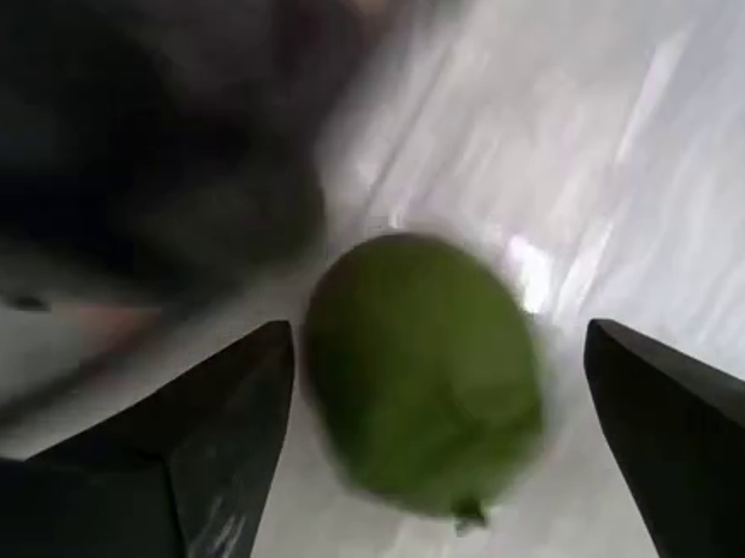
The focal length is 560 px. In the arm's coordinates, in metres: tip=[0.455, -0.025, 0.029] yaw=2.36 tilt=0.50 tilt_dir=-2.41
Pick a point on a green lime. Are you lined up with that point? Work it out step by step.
Green lime: at (424, 371)
Spot straight below the gripper: (439, 347)
Gap right in the picture ≈ -0.003 m
Gap up in the picture ≈ -0.004 m
Picture right, in the arm's axes = (cos(yaw), sin(yaw)) = (cos(2.36), sin(2.36)) = (-0.710, 0.704)
Picture up, in the arm's axes = (-sin(yaw), cos(yaw)) = (-0.704, -0.710)
Move = gap right × picture right + gap up × picture up = -0.003 × (-0.710, 0.704) + (-0.004) × (-0.704, -0.710) = (0.005, 0.001) m
New position = tip + move = (0.455, -0.025) + (0.005, 0.001) = (0.460, -0.024) m
Length of the move = √(0.005² + 0.001²) = 0.005 m
Lined up (within 0.02 m)? 0.005 < 0.02, so yes
